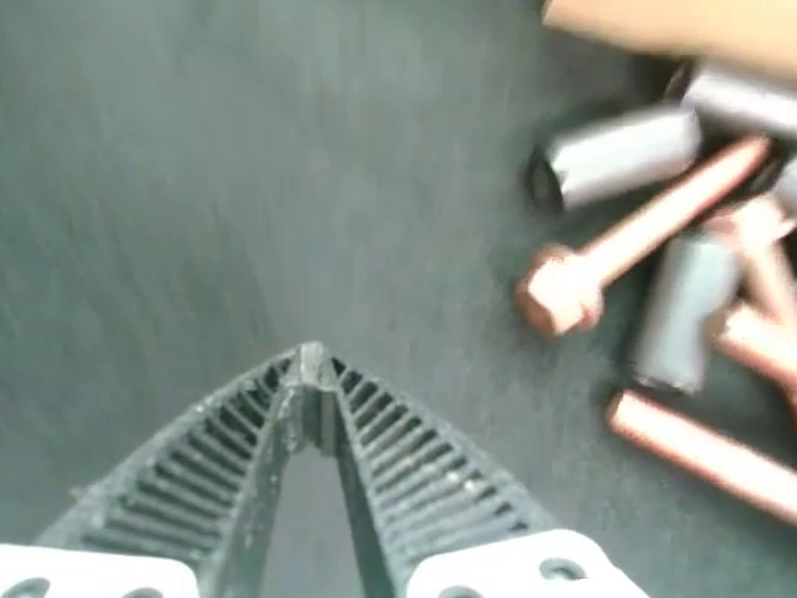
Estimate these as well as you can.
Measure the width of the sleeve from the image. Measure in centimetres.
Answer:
1.8
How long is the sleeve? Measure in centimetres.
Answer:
4.1
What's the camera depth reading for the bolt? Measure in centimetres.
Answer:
15.4
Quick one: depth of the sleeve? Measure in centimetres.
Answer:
15.6
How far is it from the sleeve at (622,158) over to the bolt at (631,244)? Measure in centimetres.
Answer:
2.0
